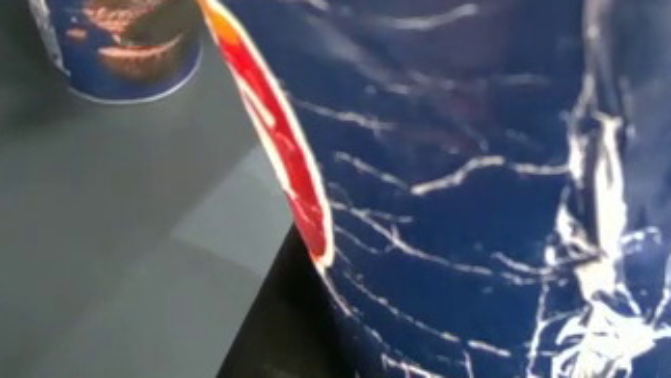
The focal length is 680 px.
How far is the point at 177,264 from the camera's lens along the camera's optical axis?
0.286 m

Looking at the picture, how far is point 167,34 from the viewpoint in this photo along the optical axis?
11.70 inches

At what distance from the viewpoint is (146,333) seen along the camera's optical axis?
0.882ft

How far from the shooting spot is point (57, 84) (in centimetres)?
32.8

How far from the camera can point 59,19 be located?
0.928 feet

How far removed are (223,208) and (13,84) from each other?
0.113 m

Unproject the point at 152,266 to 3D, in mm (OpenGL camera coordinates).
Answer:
(-71, -30, -284)

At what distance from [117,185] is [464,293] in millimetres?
266

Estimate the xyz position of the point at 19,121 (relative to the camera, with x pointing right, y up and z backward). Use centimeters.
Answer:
(-13.5, 3.0, -31.5)

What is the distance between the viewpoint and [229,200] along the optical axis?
30.5 centimetres

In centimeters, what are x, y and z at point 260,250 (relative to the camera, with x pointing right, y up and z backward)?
(-3.0, -2.5, -29.2)

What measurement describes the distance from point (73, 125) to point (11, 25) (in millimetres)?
68

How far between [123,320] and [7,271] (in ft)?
0.160

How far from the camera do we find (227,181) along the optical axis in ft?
1.017

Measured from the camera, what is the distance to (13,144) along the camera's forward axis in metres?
0.309

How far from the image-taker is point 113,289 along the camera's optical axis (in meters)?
0.278

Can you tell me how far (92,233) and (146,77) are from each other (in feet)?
0.238
